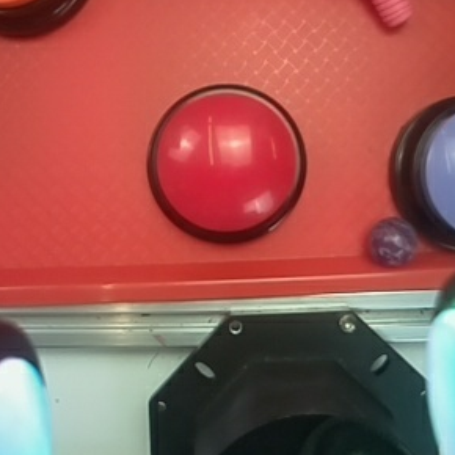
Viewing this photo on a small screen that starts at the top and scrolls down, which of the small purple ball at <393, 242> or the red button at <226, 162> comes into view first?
the red button
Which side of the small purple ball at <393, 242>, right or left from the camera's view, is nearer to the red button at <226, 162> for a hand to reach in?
left
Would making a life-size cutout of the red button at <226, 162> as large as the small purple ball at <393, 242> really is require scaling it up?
no
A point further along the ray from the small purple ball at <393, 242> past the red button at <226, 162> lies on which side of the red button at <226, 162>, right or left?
left
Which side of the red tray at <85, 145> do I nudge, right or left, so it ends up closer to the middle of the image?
left
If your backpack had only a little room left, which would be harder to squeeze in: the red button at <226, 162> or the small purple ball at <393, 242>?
the red button
